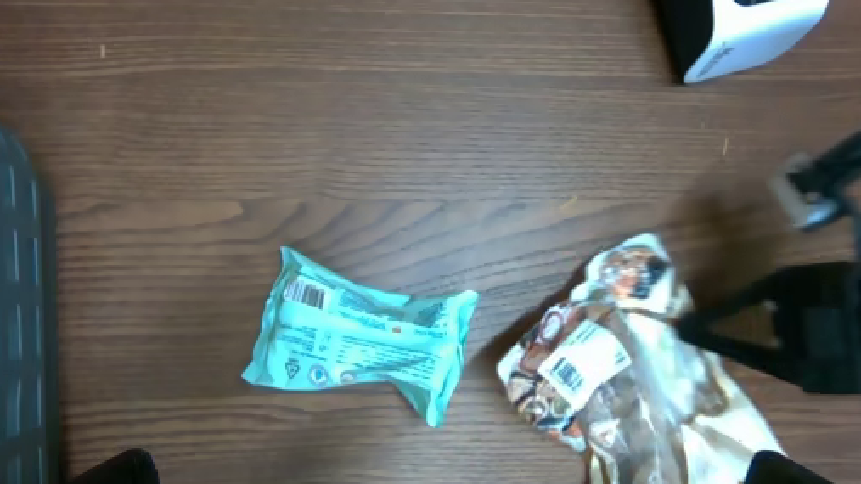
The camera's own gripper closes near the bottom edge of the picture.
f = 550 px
how much distance between gripper fingers and the bag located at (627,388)
(in cm)
30.3 centimeters
Would the gripper still be short of the label after advancing 9 centimeters in the direction it points?
yep
Looking down the gripper's axis, how far ahead of the tips is the scanner? (in cm)
31.8 centimeters
Give the two-axis move, ignoring depth, that centers the gripper on the scanner. (in cm)
right by 19.0 centimeters, up by 7.2 centimeters
How far do I shift left or right to line up with the label? (in cm)
right by 8.8 centimeters
